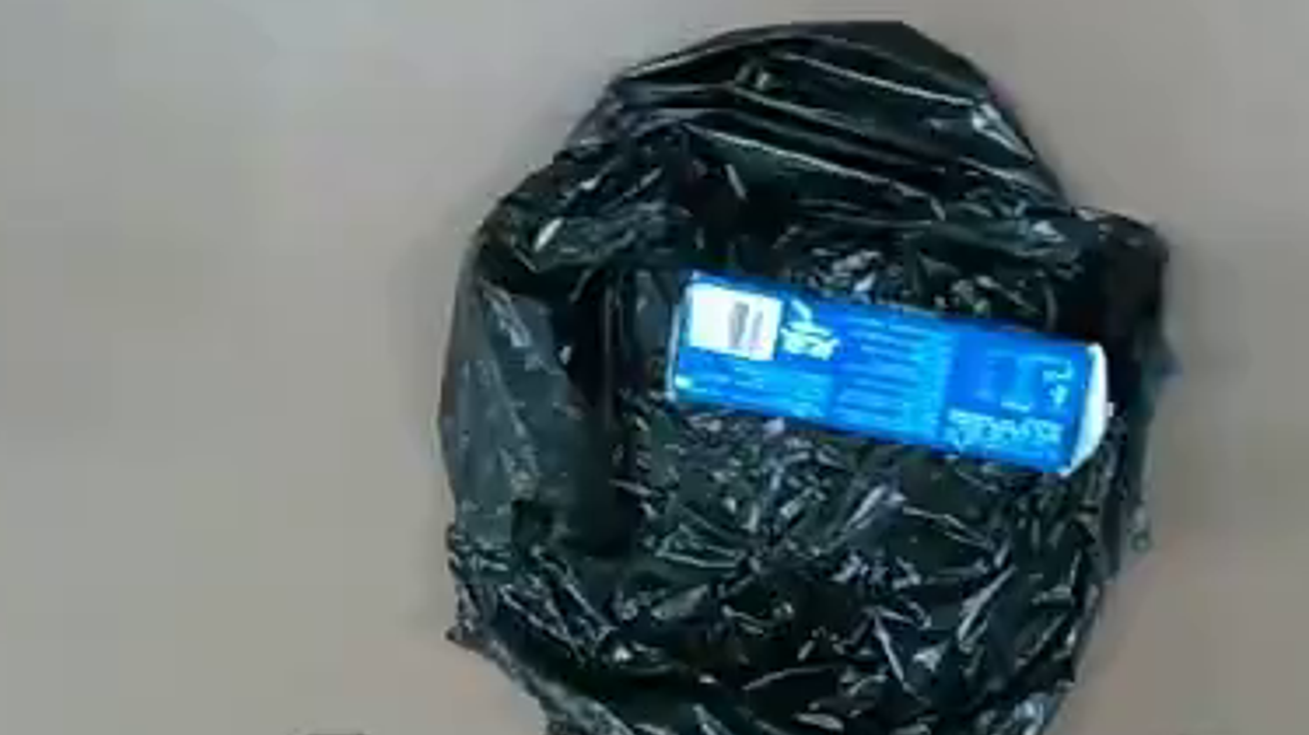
Query: If we cropped this photo down to only its right half, would the blue pack at (967, 390) still be in it?
(1) yes (2) no
Result: (1)
Query: Someone mistakenly called the smaller of these two the bigger one. Which did they call bigger, the blue pack at (967, 390) or the black bag at (803, 635)?
(1) the black bag (2) the blue pack
Result: (2)
Query: For a product photo, which of the blue pack at (967, 390) or the black bag at (803, 635) would need the bigger light tent?
(1) the blue pack (2) the black bag
Result: (2)
